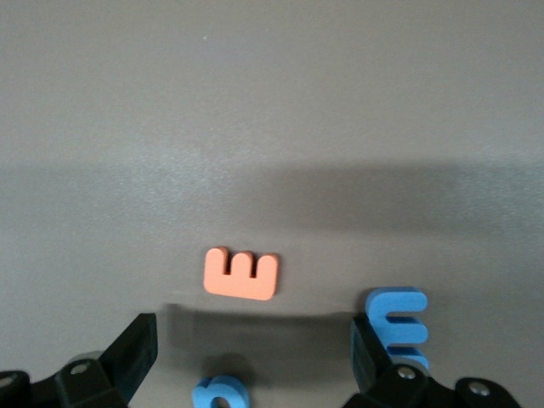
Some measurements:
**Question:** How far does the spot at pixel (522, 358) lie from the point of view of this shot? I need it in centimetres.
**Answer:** 14.2 cm.

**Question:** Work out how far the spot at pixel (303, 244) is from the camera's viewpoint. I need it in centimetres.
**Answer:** 14.9 cm.

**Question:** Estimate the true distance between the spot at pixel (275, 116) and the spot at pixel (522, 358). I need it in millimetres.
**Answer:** 151 mm.

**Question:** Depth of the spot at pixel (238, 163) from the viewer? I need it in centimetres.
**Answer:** 15.0 cm.

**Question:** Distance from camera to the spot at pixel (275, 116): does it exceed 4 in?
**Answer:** Yes.

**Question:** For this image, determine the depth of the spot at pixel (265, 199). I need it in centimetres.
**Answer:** 15.0 cm.

